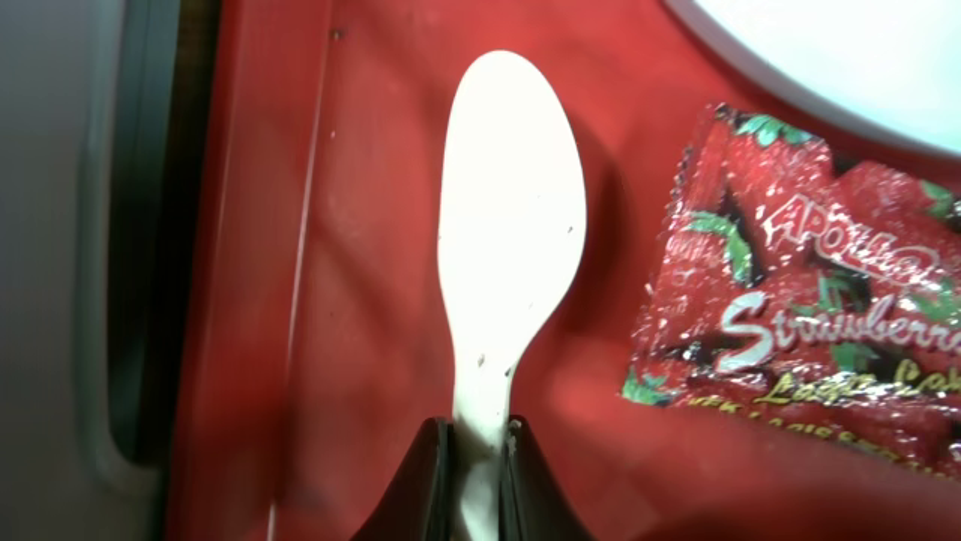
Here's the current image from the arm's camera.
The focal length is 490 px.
Relative to the end effector, the red wrapper located at column 799, row 331 falls on the right.
Along where the gripper points, the separation between its tips and the white spoon located at column 512, row 190 is 1.8 centimetres.
The lateral move that lines the hand up with the white spoon located at column 512, row 190 is 0.7 centimetres to the right.
From the end effector fingertips to the red tray located at column 319, row 367 it is 3.8 centimetres.
